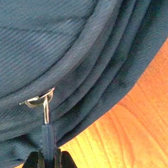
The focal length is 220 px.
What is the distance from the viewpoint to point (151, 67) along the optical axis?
165mm

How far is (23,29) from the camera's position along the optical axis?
0.271 ft

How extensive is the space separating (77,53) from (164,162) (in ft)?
0.420

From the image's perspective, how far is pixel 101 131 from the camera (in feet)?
0.542

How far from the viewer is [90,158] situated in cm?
16.7

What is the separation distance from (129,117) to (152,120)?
0.057 feet

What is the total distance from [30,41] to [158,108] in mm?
118

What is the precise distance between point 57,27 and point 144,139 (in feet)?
0.392

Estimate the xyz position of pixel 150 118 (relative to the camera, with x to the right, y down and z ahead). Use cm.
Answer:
(4.7, 2.5, 17.0)

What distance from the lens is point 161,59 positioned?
165mm

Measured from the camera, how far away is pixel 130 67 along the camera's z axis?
146 mm

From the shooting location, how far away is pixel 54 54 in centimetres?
8.8

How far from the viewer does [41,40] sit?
0.279 ft

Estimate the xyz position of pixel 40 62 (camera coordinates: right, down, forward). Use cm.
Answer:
(-1.7, -0.9, 8.7)

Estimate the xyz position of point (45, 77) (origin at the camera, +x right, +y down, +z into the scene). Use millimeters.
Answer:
(-16, -3, 90)

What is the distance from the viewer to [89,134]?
0.164 meters
